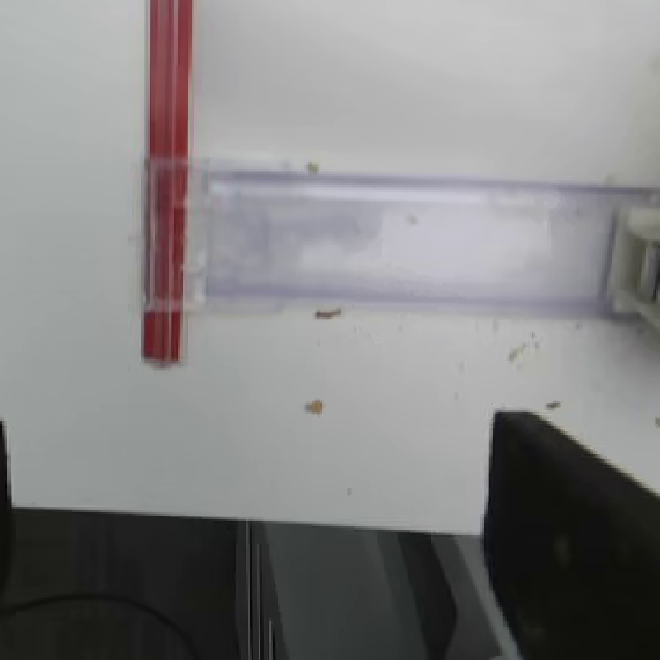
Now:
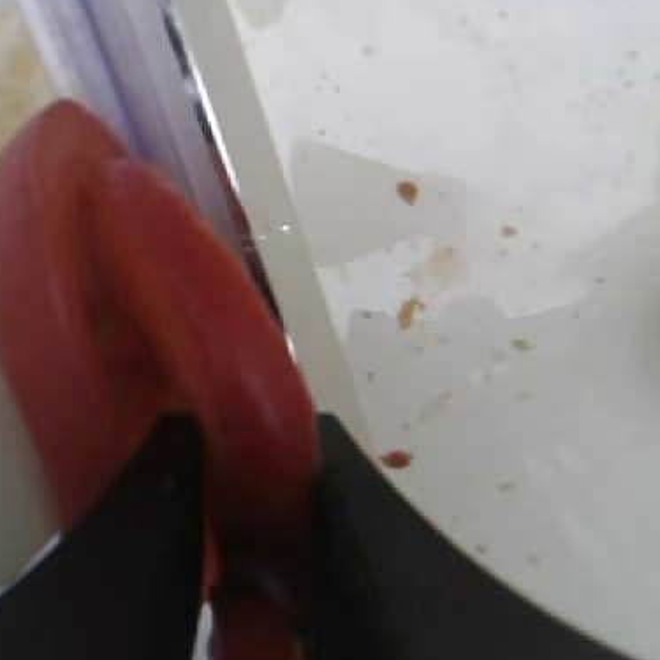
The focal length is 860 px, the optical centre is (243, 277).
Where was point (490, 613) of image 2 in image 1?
on the gripper
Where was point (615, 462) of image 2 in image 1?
out of view
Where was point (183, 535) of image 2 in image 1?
on the gripper
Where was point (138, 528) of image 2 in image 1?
on the gripper
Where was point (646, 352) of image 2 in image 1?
out of view
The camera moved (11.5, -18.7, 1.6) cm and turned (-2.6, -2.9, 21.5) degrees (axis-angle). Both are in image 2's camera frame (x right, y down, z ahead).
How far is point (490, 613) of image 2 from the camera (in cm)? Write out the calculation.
In image 1: it moves with the camera, so can't triangulate
Estimated depth ≈ 7.0 cm
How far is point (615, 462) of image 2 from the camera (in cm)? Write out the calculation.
In image 1: out of view, so can't triangulate
Estimated depth ≈ 17.4 cm
